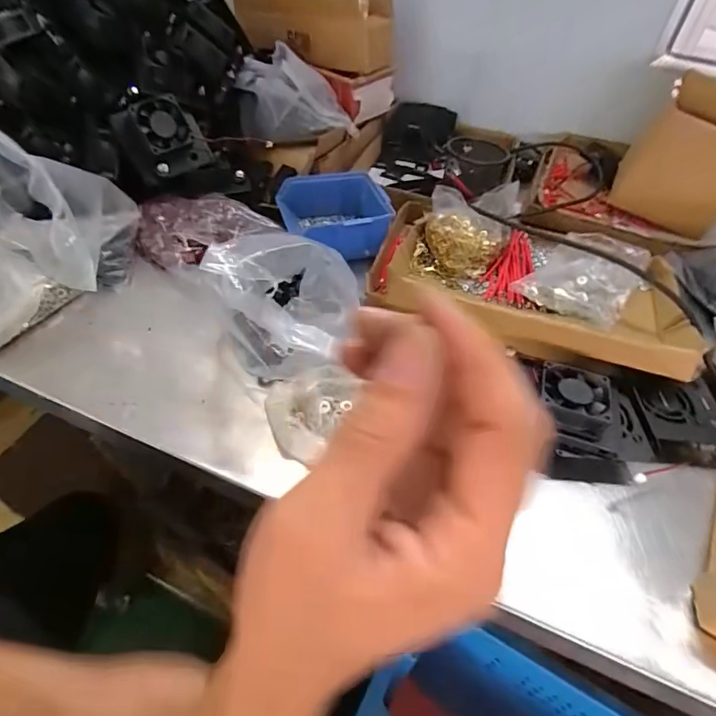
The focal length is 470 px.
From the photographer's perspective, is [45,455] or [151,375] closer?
[151,375]

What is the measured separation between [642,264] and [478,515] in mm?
570

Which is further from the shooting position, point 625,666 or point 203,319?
point 203,319

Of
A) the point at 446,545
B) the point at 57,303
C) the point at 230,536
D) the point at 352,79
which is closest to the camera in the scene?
the point at 446,545

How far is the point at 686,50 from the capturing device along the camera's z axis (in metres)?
0.682

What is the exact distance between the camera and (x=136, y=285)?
592mm

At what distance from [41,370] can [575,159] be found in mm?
832

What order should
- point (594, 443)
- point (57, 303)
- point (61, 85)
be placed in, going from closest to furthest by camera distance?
1. point (594, 443)
2. point (57, 303)
3. point (61, 85)

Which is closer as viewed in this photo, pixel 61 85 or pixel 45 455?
pixel 61 85

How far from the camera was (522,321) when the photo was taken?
47.8 cm

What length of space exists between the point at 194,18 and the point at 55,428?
713 mm

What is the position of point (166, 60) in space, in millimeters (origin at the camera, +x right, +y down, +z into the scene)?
(-261, -407, 647)

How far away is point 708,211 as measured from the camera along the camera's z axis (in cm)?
67.6

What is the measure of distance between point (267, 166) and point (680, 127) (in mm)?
559

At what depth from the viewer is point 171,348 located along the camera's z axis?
1.710 ft

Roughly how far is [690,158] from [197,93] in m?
0.688

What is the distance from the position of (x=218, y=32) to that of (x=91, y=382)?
1.719 ft

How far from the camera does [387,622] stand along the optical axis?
0.123 meters

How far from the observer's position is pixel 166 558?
3.247ft

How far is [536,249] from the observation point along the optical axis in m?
0.634

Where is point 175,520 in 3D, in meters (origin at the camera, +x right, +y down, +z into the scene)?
(-0.322, 0.288, 0.838)

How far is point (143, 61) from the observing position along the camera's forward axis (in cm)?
63.4

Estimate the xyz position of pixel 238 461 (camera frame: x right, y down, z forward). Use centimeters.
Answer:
(-10.6, 9.2, 42.1)
